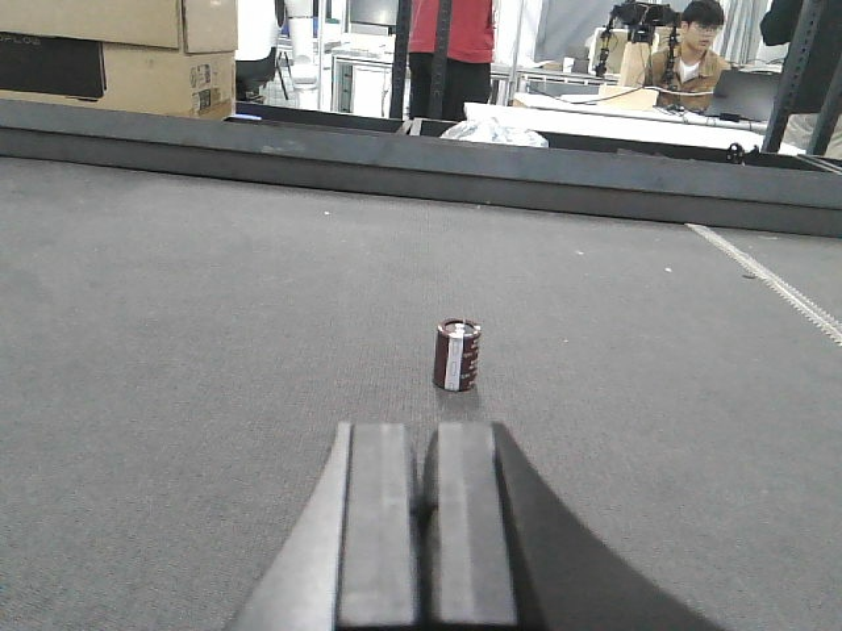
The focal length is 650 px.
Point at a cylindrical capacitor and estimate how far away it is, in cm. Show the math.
Position in the image: (457, 341)
Endpoints: (453, 389), (460, 318)
Apparent size = sqrt((460 - 453)^2 + (389 - 318)^2) = 71 px
True size ≈ 4.8 cm
Depth = focal length * true size / apparent size = 650 * 4.8 / 71 = 43.9 cm
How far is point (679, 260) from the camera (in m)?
0.743
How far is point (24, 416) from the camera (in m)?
0.374
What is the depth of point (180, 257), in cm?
62.2
